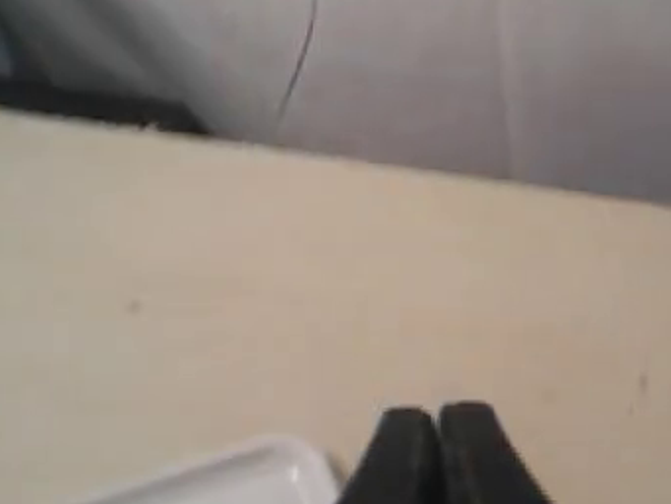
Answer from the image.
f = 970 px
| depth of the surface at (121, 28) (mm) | 1101 |
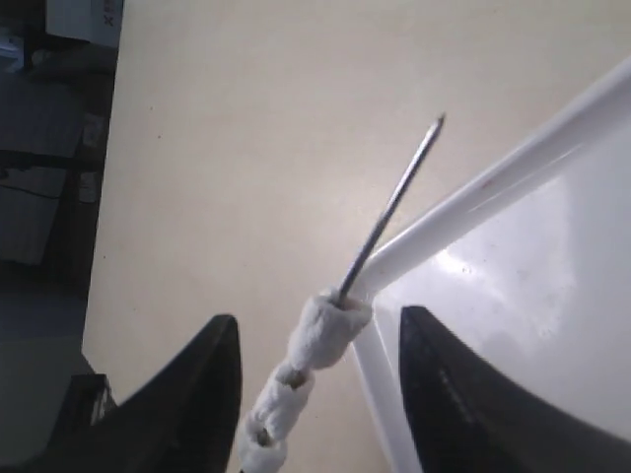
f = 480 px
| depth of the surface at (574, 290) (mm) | 204 |
